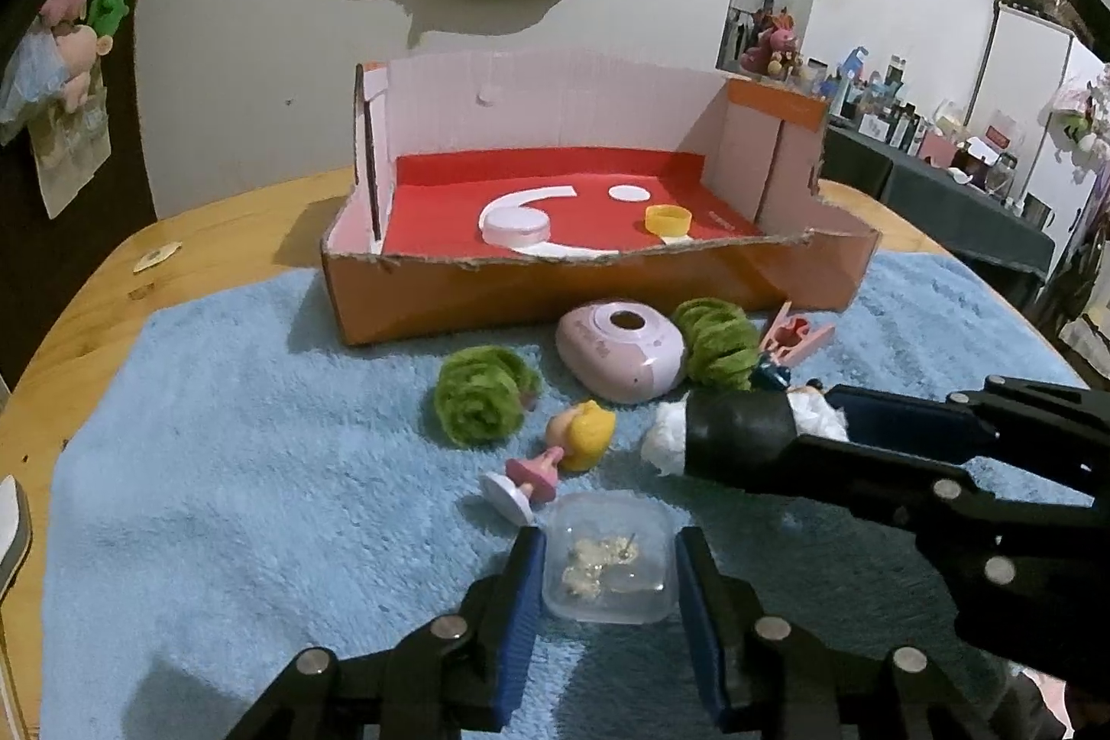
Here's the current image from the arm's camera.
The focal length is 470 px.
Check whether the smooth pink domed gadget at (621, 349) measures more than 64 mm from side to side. No.
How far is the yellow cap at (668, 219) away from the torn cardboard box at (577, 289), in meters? 0.135 m.
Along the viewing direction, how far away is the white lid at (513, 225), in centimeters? 24.6 cm.
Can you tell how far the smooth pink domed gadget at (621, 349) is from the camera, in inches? 6.5 in.
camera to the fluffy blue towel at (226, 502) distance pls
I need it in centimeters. 12.0 cm.
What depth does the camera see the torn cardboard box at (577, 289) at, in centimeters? 18.3 cm.
